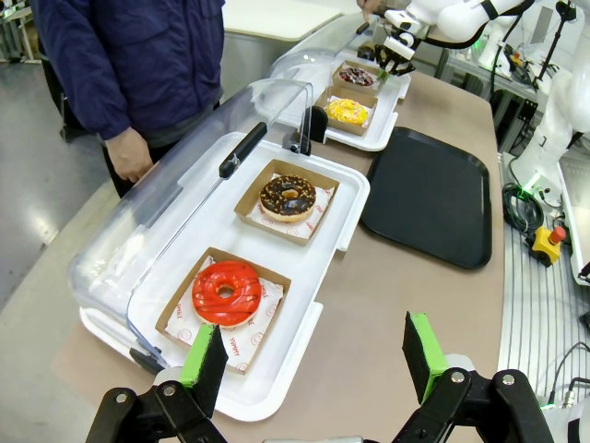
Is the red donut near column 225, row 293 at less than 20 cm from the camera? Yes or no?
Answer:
No
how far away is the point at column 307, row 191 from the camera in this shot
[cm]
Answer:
Somewhere near 55.2 cm.
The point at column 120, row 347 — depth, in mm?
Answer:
Somewhere near 374 mm.
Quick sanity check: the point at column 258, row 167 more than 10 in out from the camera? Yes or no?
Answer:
Yes
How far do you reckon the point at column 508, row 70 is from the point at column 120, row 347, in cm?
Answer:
Close to 214.4 cm.
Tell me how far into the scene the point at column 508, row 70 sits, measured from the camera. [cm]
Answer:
150.3 cm or so.
